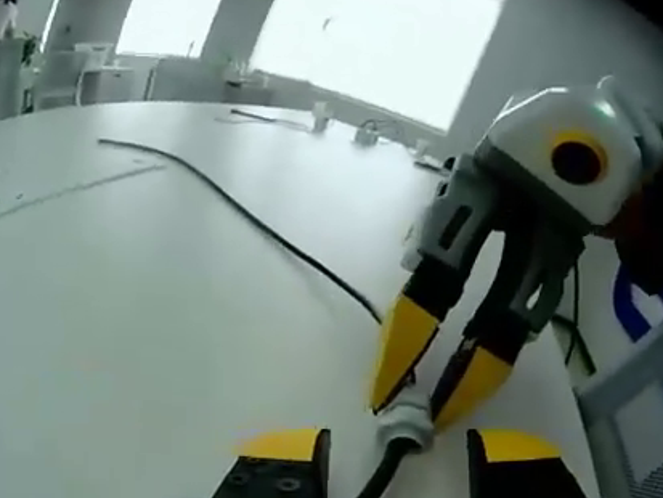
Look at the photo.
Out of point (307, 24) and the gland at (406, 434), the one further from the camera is point (307, 24).
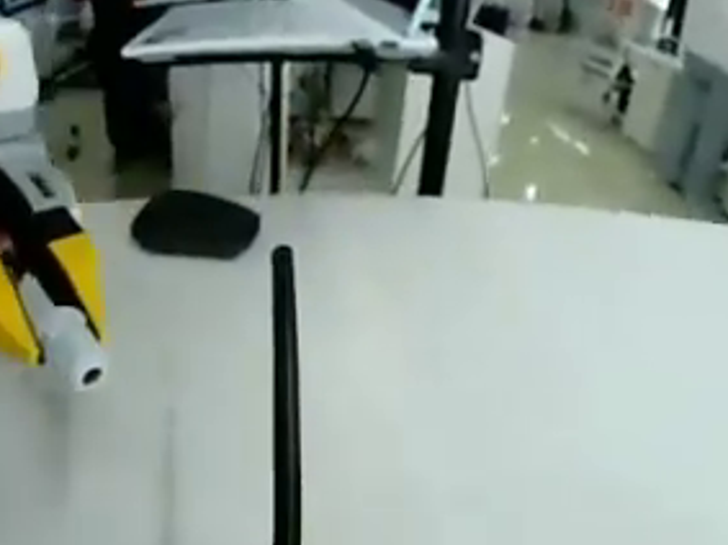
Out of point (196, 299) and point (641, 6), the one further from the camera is point (641, 6).
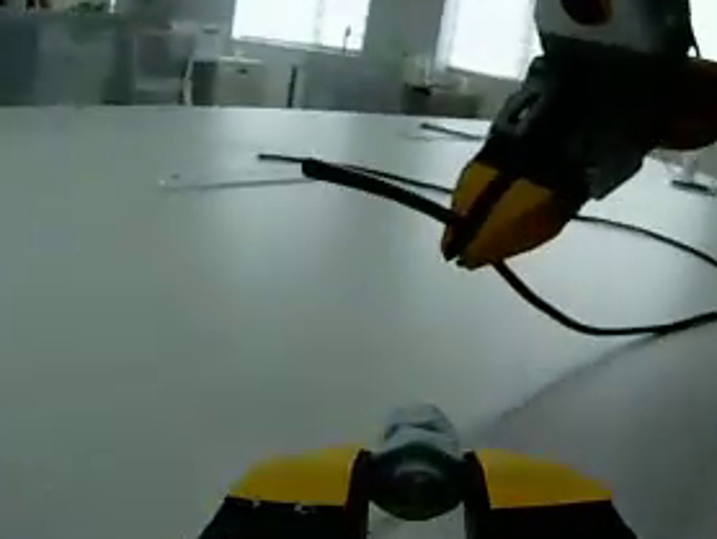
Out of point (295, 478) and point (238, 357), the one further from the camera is point (238, 357).
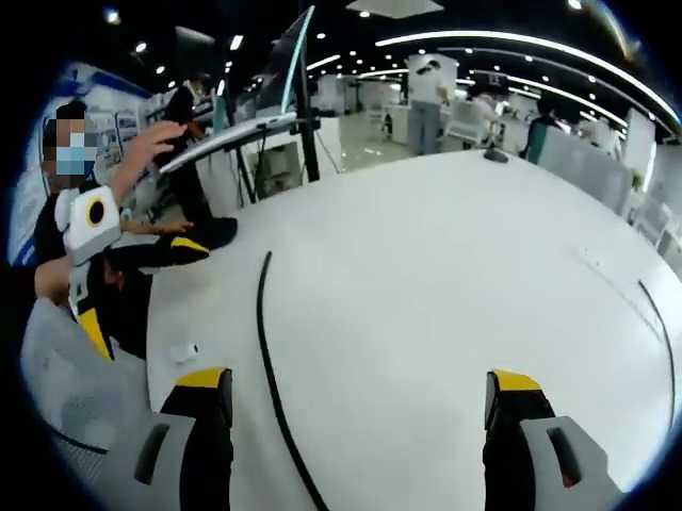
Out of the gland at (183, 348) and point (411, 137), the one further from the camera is point (411, 137).
